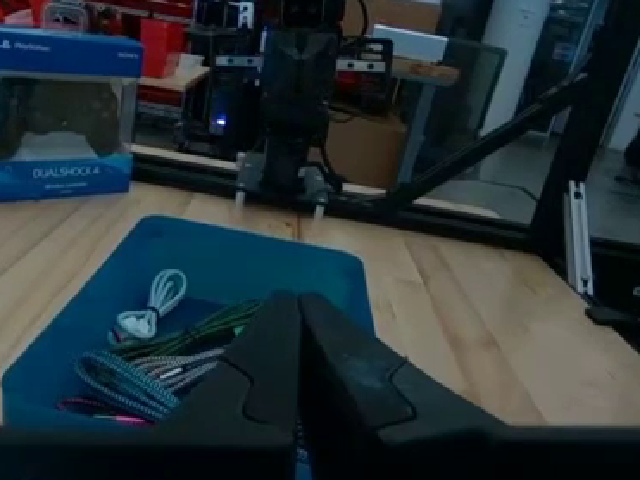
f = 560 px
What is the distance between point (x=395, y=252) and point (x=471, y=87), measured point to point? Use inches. Straight line: 91.3 inches.
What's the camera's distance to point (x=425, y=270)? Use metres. Maybe 0.657 metres.
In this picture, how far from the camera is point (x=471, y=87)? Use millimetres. Approximately 2789 millimetres.
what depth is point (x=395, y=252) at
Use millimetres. About 691 millimetres.
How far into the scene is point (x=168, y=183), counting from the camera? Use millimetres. Around 741 millimetres.
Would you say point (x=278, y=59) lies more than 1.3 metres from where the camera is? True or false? false
